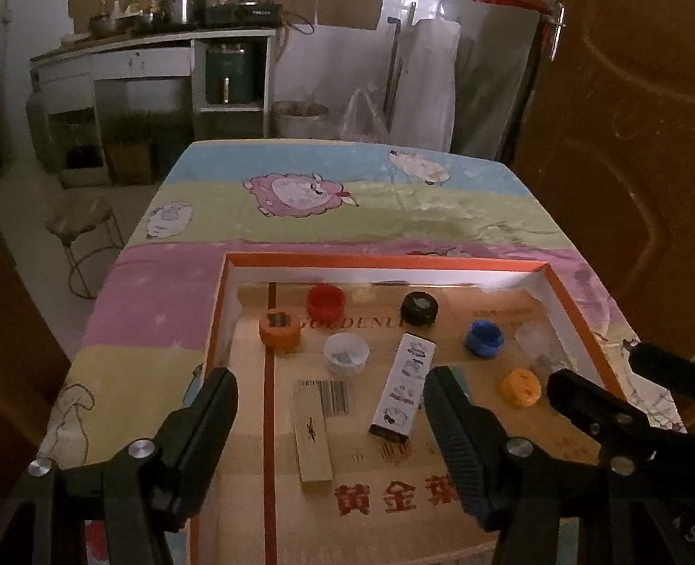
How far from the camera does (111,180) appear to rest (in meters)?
1.541

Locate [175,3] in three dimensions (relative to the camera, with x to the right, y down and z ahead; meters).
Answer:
(-0.721, -1.190, 1.124)

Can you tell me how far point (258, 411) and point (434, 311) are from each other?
0.154 metres

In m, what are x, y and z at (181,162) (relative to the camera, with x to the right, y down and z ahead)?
(-0.234, -0.170, 0.471)

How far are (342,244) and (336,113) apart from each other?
157.7 centimetres

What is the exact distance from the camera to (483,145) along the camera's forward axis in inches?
53.04

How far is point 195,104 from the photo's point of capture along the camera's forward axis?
140.4 cm

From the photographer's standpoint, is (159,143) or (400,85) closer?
(400,85)

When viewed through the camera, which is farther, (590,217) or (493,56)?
(493,56)

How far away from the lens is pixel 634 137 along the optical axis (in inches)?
21.35

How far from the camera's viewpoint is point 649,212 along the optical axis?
1.715 feet

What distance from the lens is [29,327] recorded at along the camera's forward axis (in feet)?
0.588

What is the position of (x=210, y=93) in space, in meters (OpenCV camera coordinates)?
(-0.608, -0.850, 1.432)

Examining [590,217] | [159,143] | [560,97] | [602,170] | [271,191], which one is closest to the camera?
[271,191]

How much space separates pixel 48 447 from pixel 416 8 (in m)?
2.194

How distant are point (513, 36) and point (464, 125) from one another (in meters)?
0.521

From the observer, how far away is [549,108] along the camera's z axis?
33.17 inches

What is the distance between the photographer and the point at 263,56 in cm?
136.5

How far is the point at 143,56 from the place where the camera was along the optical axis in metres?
1.165

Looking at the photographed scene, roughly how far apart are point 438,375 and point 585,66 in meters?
0.953

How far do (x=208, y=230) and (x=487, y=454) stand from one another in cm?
34.0

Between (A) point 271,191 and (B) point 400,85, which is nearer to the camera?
(A) point 271,191

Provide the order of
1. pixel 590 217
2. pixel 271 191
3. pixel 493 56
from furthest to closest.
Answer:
1. pixel 493 56
2. pixel 590 217
3. pixel 271 191
